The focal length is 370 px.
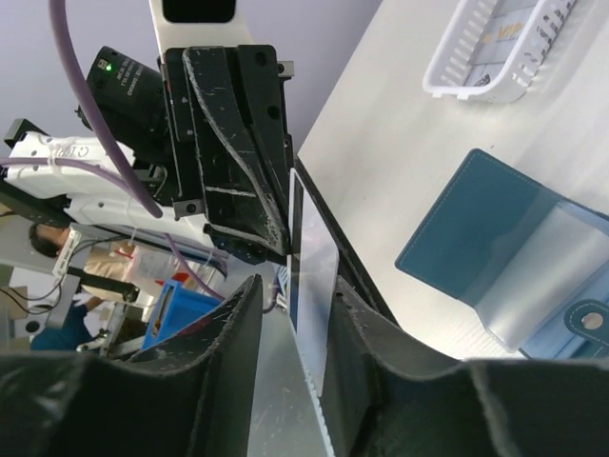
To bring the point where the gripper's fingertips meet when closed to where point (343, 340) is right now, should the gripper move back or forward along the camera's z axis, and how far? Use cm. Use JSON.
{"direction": "back", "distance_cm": 5.6}

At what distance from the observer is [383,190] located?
0.45 m

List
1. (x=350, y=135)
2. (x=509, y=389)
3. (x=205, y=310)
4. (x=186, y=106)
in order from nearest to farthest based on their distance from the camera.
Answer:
(x=509, y=389)
(x=186, y=106)
(x=350, y=135)
(x=205, y=310)

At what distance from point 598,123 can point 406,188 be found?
7.27 inches

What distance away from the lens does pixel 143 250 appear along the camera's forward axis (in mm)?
997

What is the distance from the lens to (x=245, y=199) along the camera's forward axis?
7.84 inches

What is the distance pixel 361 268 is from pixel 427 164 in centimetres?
14.0

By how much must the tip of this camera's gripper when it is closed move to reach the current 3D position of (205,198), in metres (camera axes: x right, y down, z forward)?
(-0.055, -0.040, 0.070)

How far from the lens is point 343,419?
94mm

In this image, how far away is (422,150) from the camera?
414 mm

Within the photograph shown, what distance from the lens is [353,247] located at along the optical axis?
0.47 metres

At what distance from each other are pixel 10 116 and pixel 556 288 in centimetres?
82.1

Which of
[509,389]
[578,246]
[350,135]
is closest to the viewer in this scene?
[509,389]

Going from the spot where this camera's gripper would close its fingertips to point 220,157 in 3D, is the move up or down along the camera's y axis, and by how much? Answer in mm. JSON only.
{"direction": "up", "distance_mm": 63}

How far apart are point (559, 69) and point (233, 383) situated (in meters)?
0.35

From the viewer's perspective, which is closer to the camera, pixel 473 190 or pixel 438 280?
pixel 473 190

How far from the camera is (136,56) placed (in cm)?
64.5

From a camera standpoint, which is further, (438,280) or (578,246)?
(438,280)

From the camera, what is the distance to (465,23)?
0.37 meters

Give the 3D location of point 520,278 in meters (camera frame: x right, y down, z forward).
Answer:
(0.148, 0.032, 0.253)

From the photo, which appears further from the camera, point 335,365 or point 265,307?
point 265,307

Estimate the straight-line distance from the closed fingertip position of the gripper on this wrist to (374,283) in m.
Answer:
0.28

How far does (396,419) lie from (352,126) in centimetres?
56.0

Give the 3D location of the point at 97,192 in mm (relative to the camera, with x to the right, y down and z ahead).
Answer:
(-246, -46, 440)

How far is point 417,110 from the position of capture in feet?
1.46

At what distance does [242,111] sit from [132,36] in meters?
0.56

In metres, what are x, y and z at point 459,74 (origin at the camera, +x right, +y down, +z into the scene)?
(0.161, -0.163, 0.385)
